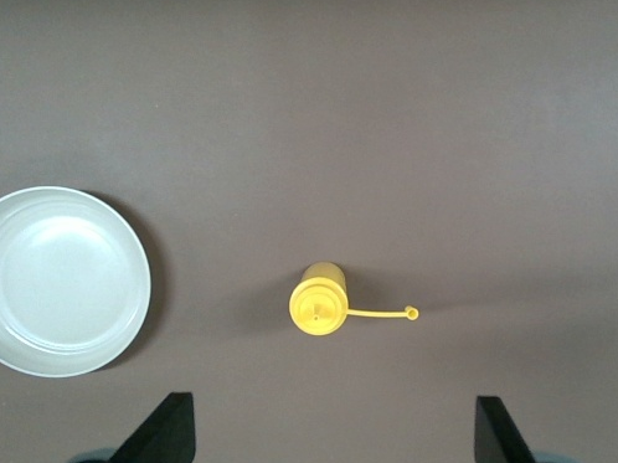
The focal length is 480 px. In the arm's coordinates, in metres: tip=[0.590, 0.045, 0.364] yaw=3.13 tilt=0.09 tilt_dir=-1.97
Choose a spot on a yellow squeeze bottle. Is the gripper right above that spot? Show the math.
Yellow squeeze bottle: pixel (320, 299)
Spot straight below the gripper: (344, 299)
Offset right in the image ≈ -0.019 m
Offset up in the image ≈ 0.001 m
Image right, in the arm's axes = (cos(yaw), sin(yaw)) = (cos(3.13), sin(3.13)) = (-1.000, 0.012)
Image up, in the arm's axes = (-sin(yaw), cos(yaw)) = (-0.012, -1.000)
Move = offset right × image right + offset up × image up = -0.019 × (-1.000, 0.012) + 0.001 × (-0.012, -1.000) = (0.019, -0.001) m
New position = tip + move = (0.590, 0.045) + (0.019, -0.001) = (0.609, 0.044) m
Distance to move = √(0.019² + (-0.001)²) = 0.019 m
Lined up (within 0.02 m)? 0.019 < 0.02, so yes
